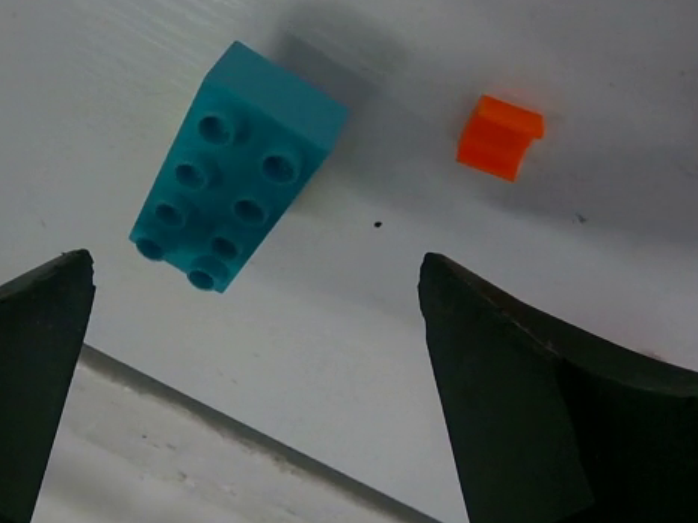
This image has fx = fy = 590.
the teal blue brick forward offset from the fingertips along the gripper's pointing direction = 11 mm
